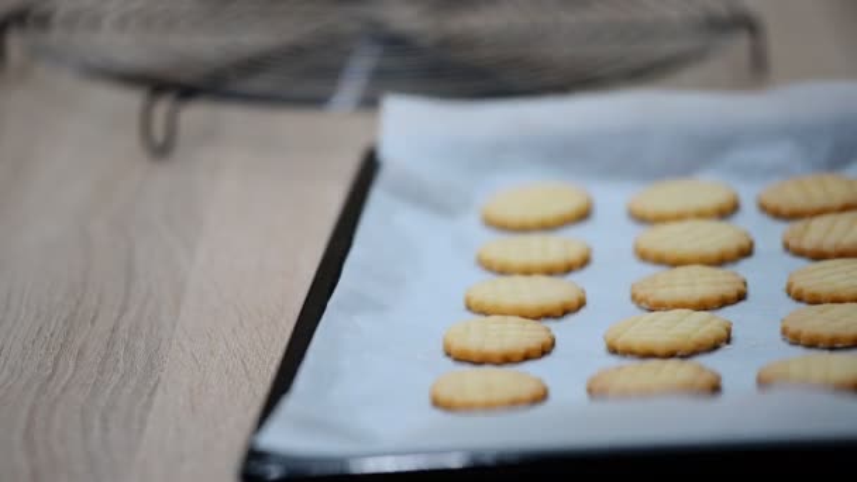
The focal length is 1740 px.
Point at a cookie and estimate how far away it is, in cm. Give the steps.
Position in the image: (654, 379)
Endpoints: (587, 382), (719, 377)
Apparent span = √((719 - 587)² + (382 - 377)²) = 132 px
Real span ≈ 5.4 cm
Depth = focal length · real span / apparent span = 1740 · 5.4 / 132 = 71.2 cm
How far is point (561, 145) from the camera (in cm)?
95.9
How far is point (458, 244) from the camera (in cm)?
89.4
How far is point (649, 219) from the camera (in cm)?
90.4
